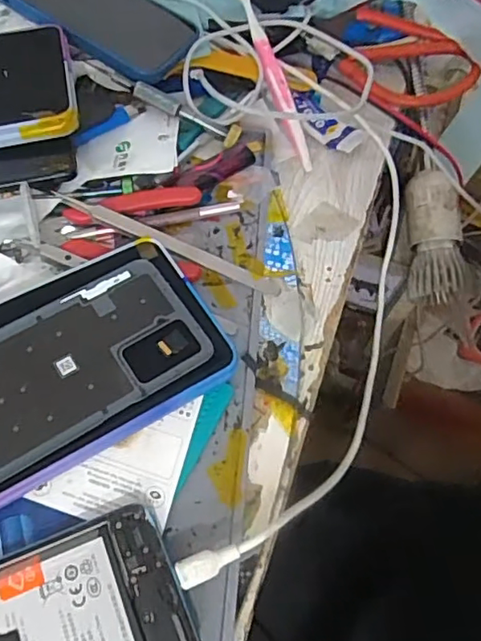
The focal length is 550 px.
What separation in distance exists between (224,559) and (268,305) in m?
0.150

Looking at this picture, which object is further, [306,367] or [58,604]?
[306,367]

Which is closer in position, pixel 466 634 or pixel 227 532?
pixel 227 532

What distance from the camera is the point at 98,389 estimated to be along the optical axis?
0.281 metres

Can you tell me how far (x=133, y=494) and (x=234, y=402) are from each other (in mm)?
74

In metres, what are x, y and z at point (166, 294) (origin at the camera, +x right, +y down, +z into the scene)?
(-0.045, -0.016, 0.314)

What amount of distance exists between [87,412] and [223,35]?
313mm

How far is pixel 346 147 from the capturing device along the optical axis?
418 millimetres

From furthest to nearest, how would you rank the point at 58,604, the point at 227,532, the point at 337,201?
the point at 337,201 > the point at 227,532 > the point at 58,604

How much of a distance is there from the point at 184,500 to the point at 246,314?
114 mm

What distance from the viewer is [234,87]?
1.400 feet

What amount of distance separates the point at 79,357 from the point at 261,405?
104mm

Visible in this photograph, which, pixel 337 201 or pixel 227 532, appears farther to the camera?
pixel 337 201

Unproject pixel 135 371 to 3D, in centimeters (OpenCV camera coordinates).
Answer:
(-5.8, 2.7, 29.0)

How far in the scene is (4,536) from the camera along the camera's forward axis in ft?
0.821

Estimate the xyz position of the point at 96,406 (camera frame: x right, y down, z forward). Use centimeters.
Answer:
(-7.6, 4.3, 27.6)

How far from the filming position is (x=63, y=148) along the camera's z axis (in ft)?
1.116

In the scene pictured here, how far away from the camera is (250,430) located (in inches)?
11.89

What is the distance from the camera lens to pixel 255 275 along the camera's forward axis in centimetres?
34.2

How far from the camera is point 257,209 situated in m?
0.377

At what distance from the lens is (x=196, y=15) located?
1.448 ft

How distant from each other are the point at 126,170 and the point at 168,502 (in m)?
0.208

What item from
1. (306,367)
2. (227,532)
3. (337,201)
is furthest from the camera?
(337,201)
